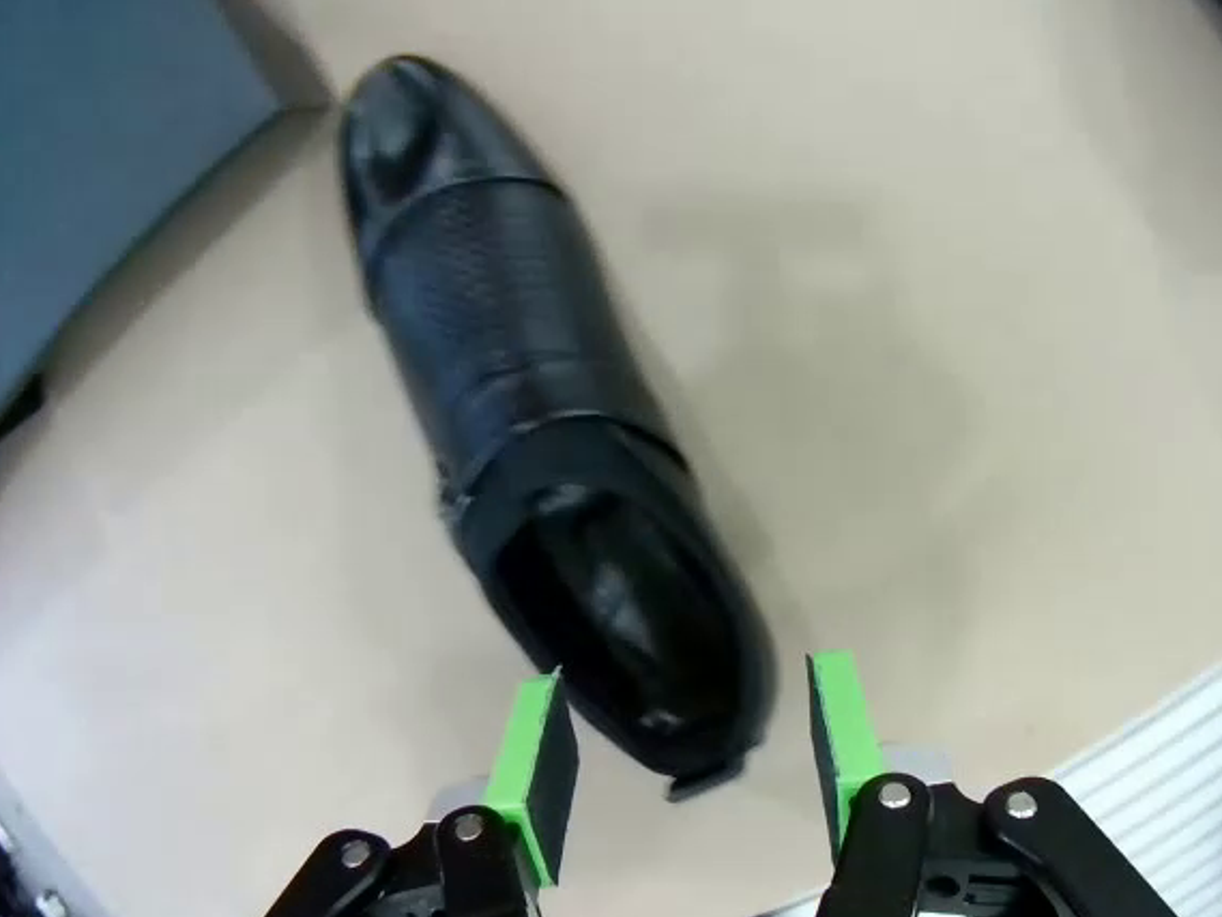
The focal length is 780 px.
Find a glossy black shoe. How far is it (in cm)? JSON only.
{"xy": [574, 514], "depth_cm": 21.3}
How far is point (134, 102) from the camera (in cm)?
20.6
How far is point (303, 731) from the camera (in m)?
0.34
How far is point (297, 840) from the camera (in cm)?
35.6
